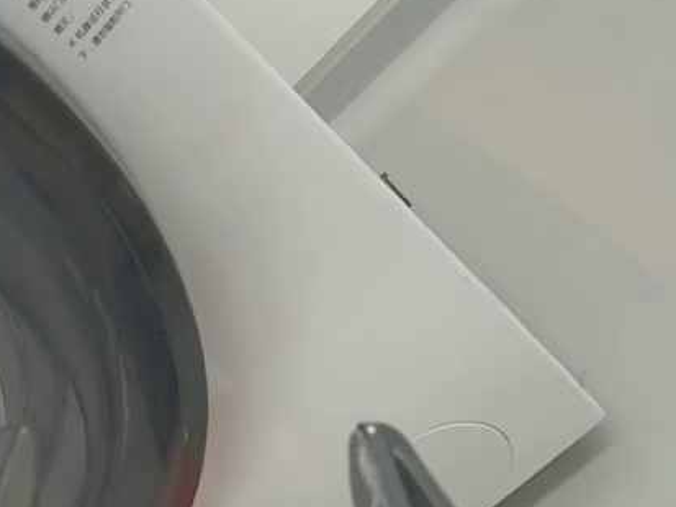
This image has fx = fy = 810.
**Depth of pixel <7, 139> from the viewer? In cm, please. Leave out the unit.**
33.0

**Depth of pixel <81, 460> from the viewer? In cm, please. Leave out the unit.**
41.0

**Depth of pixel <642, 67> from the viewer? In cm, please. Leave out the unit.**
79.4

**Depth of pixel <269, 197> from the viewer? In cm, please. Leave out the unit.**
40.8

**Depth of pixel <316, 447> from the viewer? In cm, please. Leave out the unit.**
48.9

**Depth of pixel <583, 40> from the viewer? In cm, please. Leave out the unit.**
87.9

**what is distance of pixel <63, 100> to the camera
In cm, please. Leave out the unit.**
33.6

